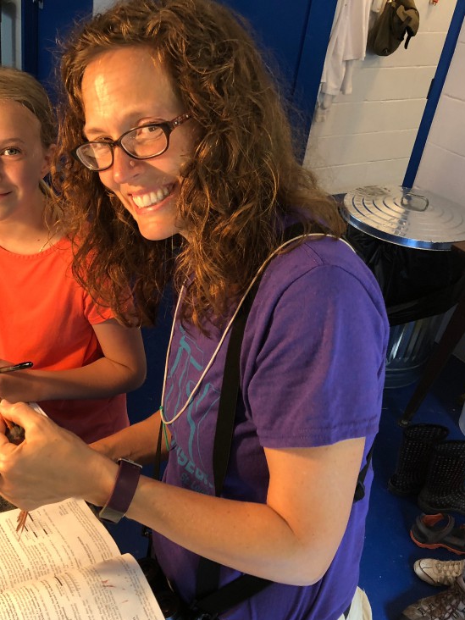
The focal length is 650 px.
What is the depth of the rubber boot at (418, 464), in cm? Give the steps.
Opposite edges: (430, 423), (395, 495)
Physical span: about 28.6 cm
Span in the image = sqrt((430 - 395)^2 + (495 - 423)^2) = 80 px
Distance from the camera = focal length * physical span / span in the image = 650 * 28.6 / 80 = 232.4 cm
